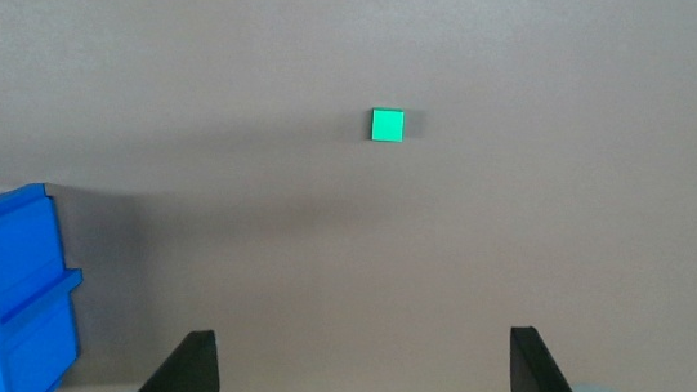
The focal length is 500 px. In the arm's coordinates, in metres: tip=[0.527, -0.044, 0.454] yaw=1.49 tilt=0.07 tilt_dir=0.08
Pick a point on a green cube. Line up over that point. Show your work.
Green cube: pixel (387, 120)
Where the gripper would land: (380, 137)
Error right in the image ≈ 0.008 m
Error up in the image ≈ 0.021 m
Image right, in the arm's axes = (cos(yaw), sin(yaw)) = (cos(1.49), sin(1.49)) = (0.081, 0.997)
Image up, in the arm's axes = (-sin(yaw), cos(yaw)) = (-0.997, 0.081)
Move = error right × image right + error up × image up = 0.008 × (0.081, 0.997) + 0.021 × (-0.997, 0.081) = (-0.020, 0.010) m
Target = tip + move = (0.527, -0.044) + (-0.020, 0.010) = (0.507, -0.034) m
Distance to move = √((-0.020)² + 0.010²) = 0.022 m
Lined up already (within 0.02 m)? 0.022 ≥ 0.02, so no
